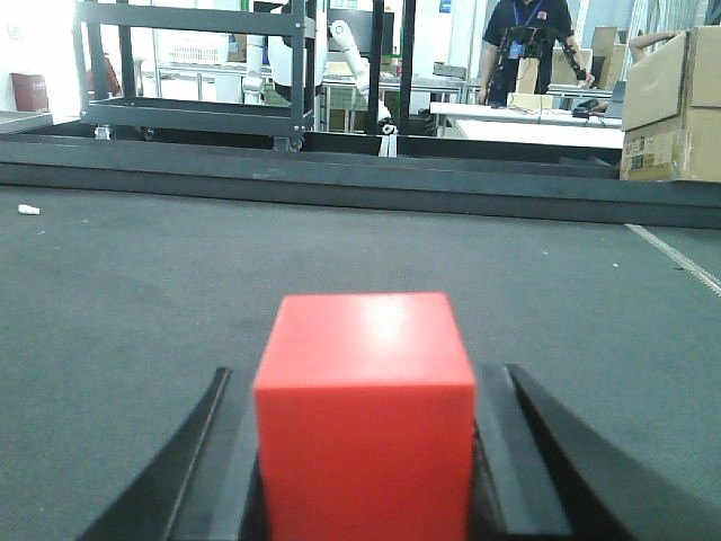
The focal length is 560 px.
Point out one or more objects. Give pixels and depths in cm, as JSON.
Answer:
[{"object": "magnetic block", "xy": [363, 416], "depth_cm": 8.3}]

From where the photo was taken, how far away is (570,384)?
1.650ft

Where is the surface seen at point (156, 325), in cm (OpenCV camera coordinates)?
(-20.7, 7.4, 56.9)

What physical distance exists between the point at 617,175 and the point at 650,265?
577 millimetres

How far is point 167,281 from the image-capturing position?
669 millimetres

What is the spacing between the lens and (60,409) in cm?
43.7

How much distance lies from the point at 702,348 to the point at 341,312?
0.591 metres

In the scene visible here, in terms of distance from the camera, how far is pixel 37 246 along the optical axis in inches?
29.42

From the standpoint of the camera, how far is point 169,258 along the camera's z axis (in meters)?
0.731

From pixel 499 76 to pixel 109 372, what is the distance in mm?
2898

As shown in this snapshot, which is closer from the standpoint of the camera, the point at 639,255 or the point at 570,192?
the point at 639,255

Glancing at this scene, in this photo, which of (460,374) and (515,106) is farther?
(515,106)

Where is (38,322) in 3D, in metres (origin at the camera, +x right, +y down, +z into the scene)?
(-0.319, 0.071, 0.560)

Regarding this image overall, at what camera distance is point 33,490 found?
360 millimetres

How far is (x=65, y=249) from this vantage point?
2.428ft

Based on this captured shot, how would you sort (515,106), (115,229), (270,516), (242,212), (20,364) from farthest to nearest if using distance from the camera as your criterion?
(515,106) → (242,212) → (115,229) → (20,364) → (270,516)

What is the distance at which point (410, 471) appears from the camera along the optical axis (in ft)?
0.283

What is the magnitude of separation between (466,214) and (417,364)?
90.8 centimetres
